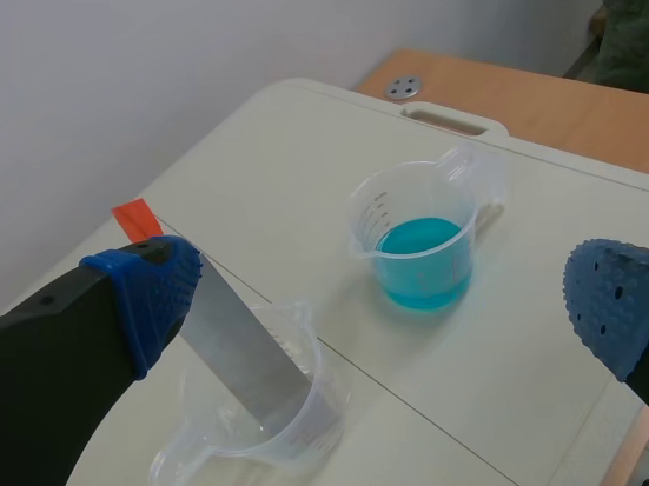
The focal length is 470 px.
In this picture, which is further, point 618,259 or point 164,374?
point 164,374

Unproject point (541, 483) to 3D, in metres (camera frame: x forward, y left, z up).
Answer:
(0.267, -0.128, -0.143)

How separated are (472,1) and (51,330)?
51.67 inches

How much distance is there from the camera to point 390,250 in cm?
37.6

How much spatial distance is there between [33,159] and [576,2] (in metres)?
1.752

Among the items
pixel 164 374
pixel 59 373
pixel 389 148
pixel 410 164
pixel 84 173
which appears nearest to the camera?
pixel 59 373

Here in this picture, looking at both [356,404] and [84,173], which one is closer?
[356,404]

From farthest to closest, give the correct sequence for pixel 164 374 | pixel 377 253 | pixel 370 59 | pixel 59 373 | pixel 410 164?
pixel 370 59
pixel 164 374
pixel 410 164
pixel 377 253
pixel 59 373

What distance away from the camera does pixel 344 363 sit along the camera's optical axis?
35.8 centimetres

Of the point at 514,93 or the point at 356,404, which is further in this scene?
the point at 514,93

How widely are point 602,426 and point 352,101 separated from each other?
433mm

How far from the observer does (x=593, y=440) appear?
0.271 m

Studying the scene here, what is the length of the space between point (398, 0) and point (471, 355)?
0.875 metres

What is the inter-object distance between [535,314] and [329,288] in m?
0.168

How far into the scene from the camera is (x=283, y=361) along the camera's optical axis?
1.026ft

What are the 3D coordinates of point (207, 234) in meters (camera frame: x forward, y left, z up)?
(0.502, 0.125, 0.009)

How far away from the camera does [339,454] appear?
1.041ft

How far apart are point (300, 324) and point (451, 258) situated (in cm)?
11.1

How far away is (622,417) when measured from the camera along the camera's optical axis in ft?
0.898

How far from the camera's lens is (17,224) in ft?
2.081

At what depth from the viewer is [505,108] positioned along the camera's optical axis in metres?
0.800

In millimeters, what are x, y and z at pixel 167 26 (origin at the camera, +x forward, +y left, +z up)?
(668, 225, 312)

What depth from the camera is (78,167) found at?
0.661 m
